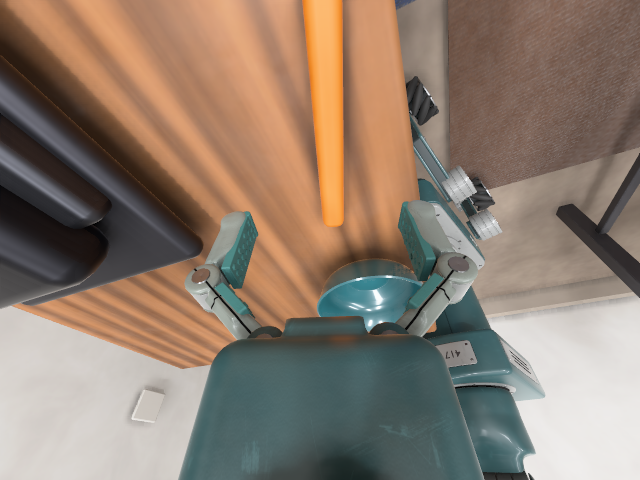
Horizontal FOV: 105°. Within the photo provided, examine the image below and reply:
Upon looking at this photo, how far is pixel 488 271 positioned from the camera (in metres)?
1.626

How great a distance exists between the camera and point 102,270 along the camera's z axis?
25.4cm

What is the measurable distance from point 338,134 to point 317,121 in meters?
0.018

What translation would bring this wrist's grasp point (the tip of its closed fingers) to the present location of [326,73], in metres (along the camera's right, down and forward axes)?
(0.001, -0.092, 0.033)

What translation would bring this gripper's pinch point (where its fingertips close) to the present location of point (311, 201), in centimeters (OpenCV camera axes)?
(-1.1, -2.8, 12.7)

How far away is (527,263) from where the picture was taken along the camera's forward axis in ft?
5.132

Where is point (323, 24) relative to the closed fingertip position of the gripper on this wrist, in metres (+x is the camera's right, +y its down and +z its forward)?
(-0.001, -0.108, 0.016)

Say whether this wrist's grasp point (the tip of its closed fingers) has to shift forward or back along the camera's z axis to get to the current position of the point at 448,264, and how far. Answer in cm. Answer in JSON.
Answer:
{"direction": "back", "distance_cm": 3.5}

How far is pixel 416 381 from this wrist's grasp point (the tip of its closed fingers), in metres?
0.082

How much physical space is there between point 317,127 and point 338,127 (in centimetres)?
1.5

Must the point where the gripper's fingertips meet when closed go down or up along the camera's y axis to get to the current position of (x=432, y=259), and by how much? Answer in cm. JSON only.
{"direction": "down", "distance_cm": 1.8}

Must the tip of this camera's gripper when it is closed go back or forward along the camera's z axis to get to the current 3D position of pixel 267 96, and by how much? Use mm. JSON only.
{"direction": "forward", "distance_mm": 58}

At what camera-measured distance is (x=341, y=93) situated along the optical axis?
0.164 metres

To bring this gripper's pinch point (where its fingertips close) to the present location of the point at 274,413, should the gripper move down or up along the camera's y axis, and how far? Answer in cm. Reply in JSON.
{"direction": "down", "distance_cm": 4.6}

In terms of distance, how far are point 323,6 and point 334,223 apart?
0.158m

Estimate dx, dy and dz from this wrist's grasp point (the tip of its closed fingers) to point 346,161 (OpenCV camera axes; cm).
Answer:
(2.0, -5.8, 9.6)

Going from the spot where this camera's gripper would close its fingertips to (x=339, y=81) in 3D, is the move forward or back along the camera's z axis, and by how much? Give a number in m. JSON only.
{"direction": "forward", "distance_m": 0.038}

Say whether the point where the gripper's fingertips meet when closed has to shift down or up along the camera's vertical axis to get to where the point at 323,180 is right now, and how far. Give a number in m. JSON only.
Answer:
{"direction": "up", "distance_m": 0.040}

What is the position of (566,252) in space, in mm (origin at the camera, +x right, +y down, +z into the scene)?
(1494, 76, 1486)

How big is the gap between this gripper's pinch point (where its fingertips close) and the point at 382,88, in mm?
118
